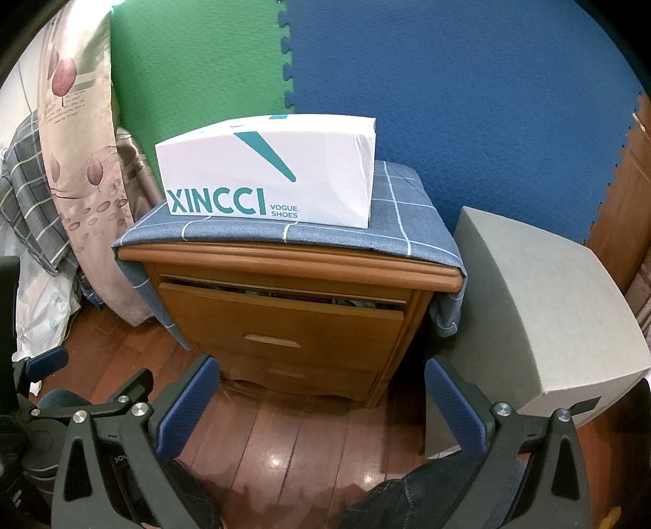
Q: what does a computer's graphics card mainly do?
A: renders images for the display
Q: depth check: the wooden nightstand at pixel (284, 260) vs the spot at (503, 202), which is farther
Answer in a sentence.
A: Of the wooden nightstand at pixel (284, 260) and the spot at (503, 202), the camera is farther from the spot at (503, 202).
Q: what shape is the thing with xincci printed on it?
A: it's a rectangular box shape.
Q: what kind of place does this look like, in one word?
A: bedroom
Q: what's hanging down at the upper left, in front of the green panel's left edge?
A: it's a beige curtain with a leaf-like pattern.
